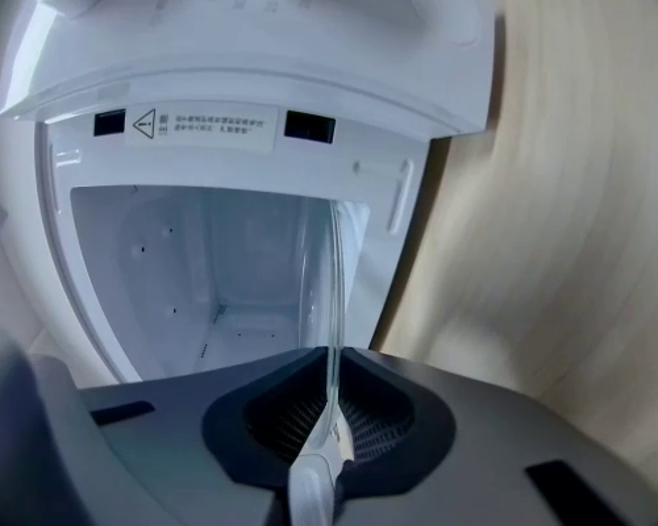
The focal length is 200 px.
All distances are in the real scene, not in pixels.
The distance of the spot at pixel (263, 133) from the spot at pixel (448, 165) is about 11 cm.
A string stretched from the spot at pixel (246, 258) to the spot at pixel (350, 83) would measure 36 cm.
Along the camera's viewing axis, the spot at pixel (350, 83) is 6 cm out.
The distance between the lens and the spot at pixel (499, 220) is 8 cm.
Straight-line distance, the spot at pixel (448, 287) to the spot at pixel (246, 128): 14 cm.
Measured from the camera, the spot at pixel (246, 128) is 8 cm away.
